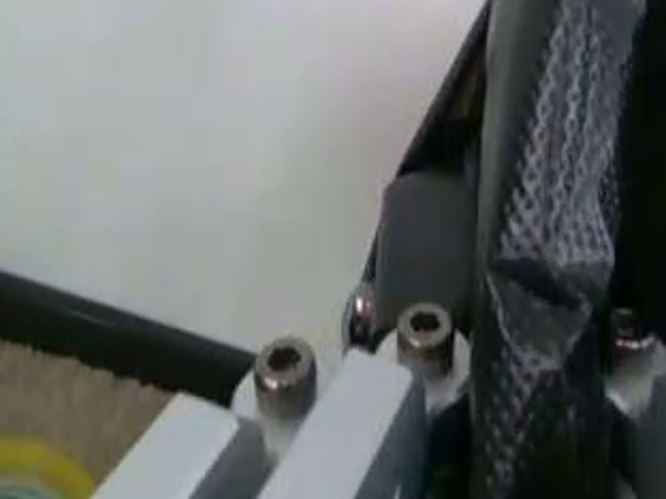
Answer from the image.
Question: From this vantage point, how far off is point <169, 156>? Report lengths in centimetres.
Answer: Maybe 41.3 cm.

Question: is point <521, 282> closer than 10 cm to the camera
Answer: yes

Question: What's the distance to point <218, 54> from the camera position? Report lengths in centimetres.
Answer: Its depth is about 37.1 cm.

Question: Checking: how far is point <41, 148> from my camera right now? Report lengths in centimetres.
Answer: Roughly 41.3 cm from the viewpoint.

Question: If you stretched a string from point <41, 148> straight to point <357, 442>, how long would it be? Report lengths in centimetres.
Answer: Around 37.9 cm, point to point.

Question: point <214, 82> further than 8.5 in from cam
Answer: yes

